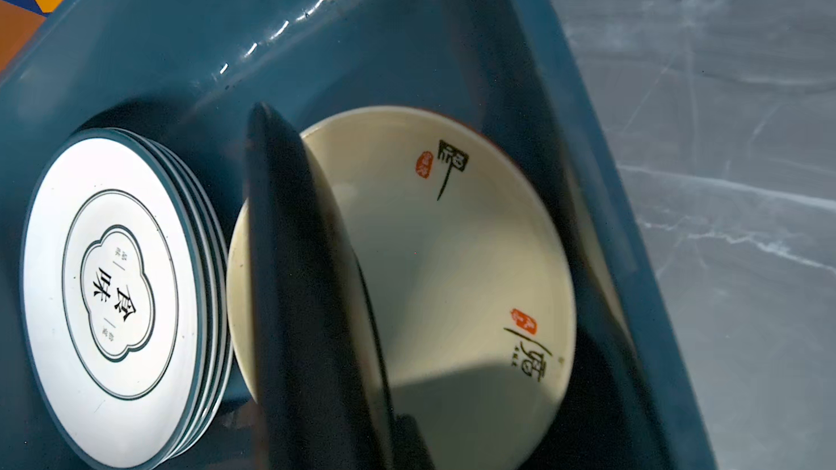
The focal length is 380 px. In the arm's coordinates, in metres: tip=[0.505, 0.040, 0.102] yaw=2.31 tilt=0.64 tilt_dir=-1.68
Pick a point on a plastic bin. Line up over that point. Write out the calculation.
Plastic bin: pixel (320, 2)
Spot straight below the gripper: (447, 345)
Error right in the picture ~ -0.062 m
Error up in the picture ~ 0.147 m
Picture right, in the arm's axes = (cos(yaw), sin(yaw)) = (cos(2.31), sin(2.31)) = (-0.674, 0.739)
Picture up, in the arm's axes = (-sin(yaw), cos(yaw)) = (-0.739, -0.674)
Move = error right * picture right + error up * picture up = -0.062 * (-0.674, 0.739) + 0.147 * (-0.739, -0.674) = (-0.067, -0.145) m
Target = tip + move = (0.505, 0.040) + (-0.067, -0.145) = (0.438, -0.105) m
Length of the move = sqrt((-0.067)**2 + (-0.145)**2) = 0.160 m
Lined up to begin with (within 0.02 m)? 0.160 >= 0.02, so no
